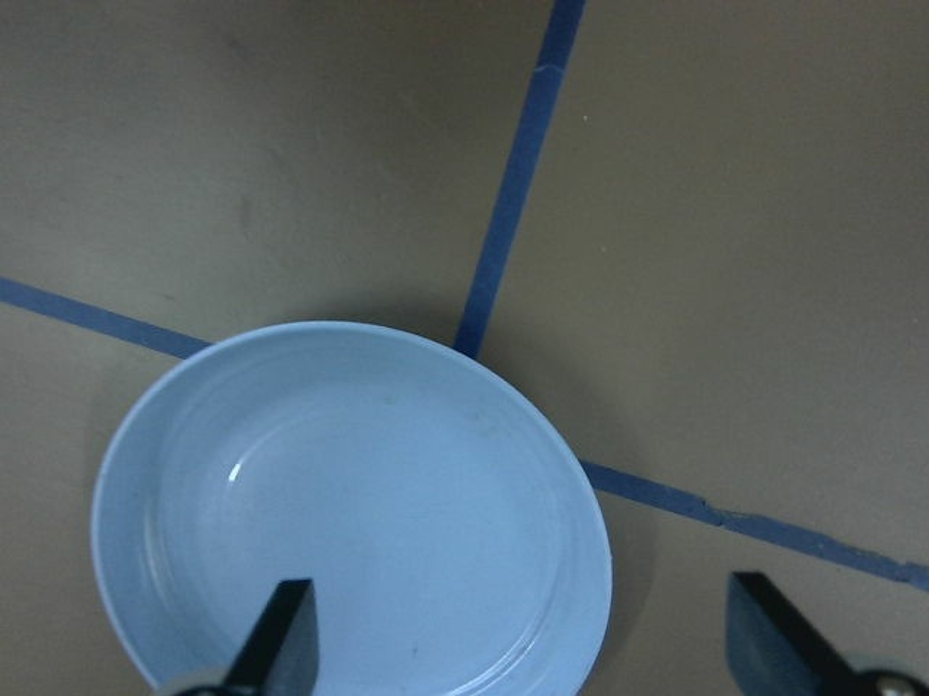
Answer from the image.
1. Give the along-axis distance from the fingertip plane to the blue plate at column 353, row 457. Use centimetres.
10.3cm
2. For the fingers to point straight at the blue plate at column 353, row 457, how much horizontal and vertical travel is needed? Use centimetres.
left by 5.6cm, up by 0.4cm
